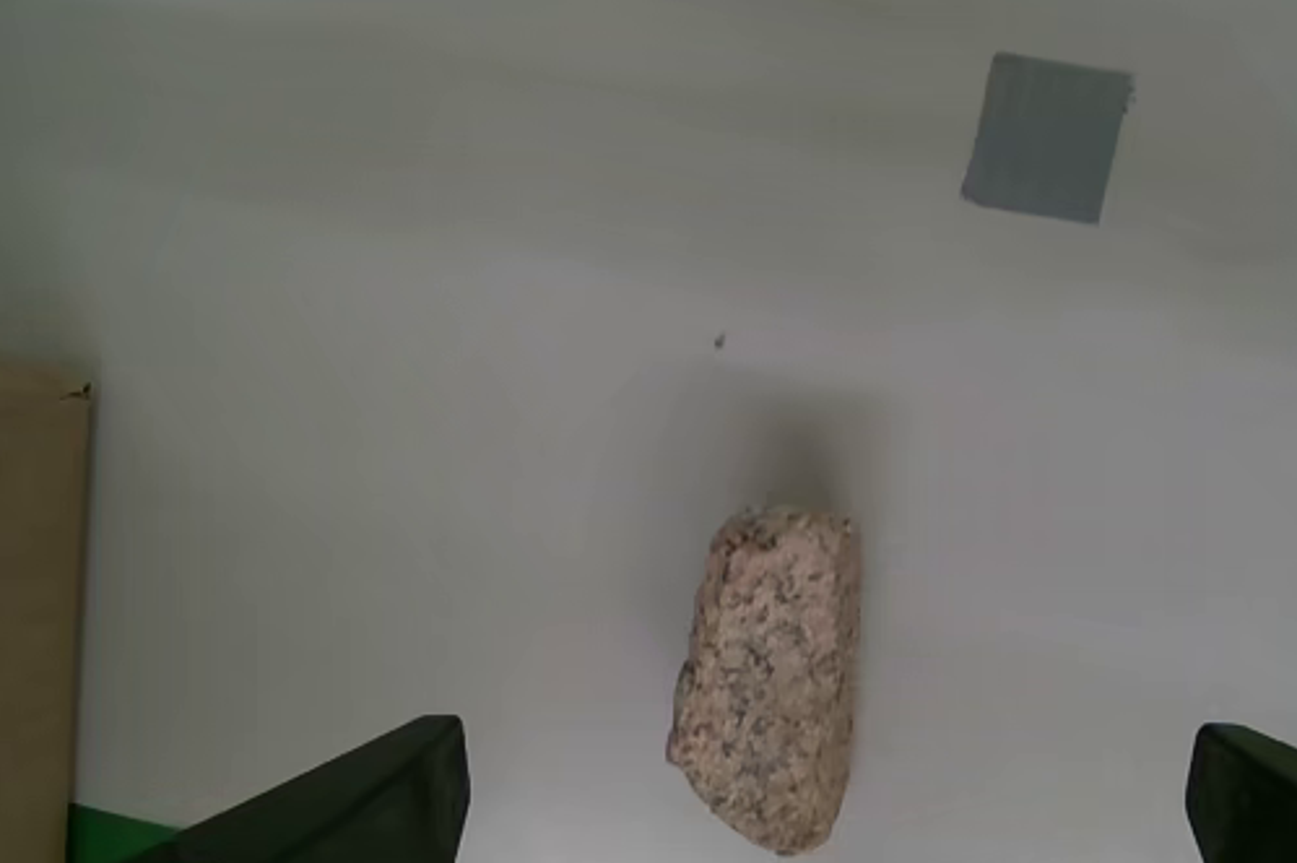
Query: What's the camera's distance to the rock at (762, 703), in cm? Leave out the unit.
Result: 16.8
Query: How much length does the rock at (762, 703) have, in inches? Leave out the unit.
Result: 2.3
